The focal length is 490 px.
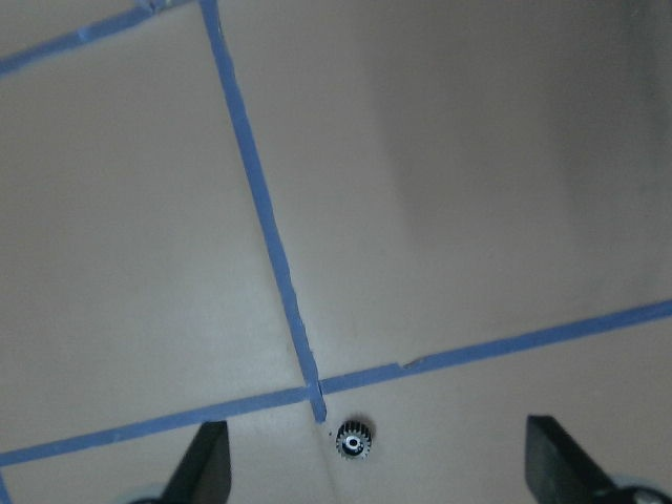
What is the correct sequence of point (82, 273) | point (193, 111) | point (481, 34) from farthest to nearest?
point (82, 273)
point (193, 111)
point (481, 34)

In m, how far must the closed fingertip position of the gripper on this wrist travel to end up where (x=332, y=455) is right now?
0.165

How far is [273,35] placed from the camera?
272mm

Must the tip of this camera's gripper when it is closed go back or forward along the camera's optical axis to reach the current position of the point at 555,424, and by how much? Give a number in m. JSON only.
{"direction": "back", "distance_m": 0.023}

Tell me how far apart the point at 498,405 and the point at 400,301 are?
8.7 centimetres

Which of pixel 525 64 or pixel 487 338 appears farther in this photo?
pixel 487 338

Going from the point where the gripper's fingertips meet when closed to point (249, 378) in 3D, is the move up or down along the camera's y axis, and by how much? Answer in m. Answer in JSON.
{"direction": "down", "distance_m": 0.022}

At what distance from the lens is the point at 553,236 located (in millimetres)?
274

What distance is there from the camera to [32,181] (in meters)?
0.299

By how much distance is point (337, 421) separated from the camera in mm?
304

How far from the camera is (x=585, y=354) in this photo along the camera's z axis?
28.3 centimetres

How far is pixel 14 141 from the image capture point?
11.66 inches

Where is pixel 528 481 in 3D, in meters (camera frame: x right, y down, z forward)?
(0.055, 0.069, 0.143)

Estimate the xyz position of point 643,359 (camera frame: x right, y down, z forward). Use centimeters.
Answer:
(17.4, 6.4, 28.0)

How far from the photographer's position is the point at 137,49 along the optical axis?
0.921 ft

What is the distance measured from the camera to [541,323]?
11.13 inches

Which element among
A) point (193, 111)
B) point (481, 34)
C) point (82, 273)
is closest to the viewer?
point (481, 34)

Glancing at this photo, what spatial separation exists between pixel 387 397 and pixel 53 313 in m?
0.220

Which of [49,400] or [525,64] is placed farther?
[49,400]

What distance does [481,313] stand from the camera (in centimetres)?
28.5

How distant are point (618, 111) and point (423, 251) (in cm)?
12.9

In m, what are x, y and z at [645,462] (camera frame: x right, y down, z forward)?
(0.182, 0.129, 0.289)

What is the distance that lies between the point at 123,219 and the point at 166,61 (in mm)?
98

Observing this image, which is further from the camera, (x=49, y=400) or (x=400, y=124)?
(x=49, y=400)

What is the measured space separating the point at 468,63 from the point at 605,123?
0.265 ft

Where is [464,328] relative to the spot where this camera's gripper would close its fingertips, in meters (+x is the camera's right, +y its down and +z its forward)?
(0.062, -0.013, 0.128)

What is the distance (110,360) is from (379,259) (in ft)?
0.609
